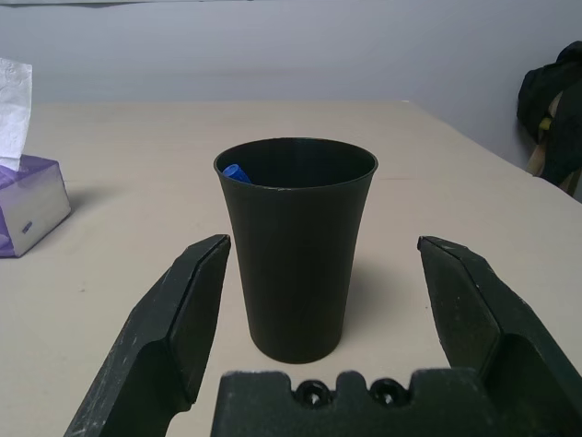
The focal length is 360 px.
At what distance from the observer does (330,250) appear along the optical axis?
0.594 feet

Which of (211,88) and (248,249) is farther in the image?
(211,88)

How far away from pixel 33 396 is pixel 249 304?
12.7 cm

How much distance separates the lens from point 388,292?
279 millimetres

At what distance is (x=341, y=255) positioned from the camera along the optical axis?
0.19m

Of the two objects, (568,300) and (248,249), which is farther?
(568,300)

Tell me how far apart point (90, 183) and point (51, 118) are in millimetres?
504

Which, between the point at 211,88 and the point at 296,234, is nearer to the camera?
the point at 296,234

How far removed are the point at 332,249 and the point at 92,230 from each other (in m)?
0.29

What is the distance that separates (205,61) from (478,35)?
3.176 feet

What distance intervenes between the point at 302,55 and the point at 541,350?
136.6cm

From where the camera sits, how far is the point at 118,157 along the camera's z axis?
574 mm

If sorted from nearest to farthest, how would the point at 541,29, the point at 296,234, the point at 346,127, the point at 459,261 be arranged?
1. the point at 459,261
2. the point at 296,234
3. the point at 346,127
4. the point at 541,29

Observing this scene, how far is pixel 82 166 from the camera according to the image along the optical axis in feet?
1.76

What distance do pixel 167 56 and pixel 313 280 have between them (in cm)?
135.0

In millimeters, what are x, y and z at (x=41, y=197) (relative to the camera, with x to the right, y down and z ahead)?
(-243, -20, 349)

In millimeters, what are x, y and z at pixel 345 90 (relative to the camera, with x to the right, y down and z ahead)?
(205, -477, 1358)

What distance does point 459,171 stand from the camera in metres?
0.53

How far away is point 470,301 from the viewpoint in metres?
0.09

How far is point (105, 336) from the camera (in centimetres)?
23.5

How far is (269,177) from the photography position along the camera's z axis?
0.23 meters

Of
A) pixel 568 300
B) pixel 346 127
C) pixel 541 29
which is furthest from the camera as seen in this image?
pixel 541 29

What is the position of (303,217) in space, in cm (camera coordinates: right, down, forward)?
(0.5, -0.1, 16.2)
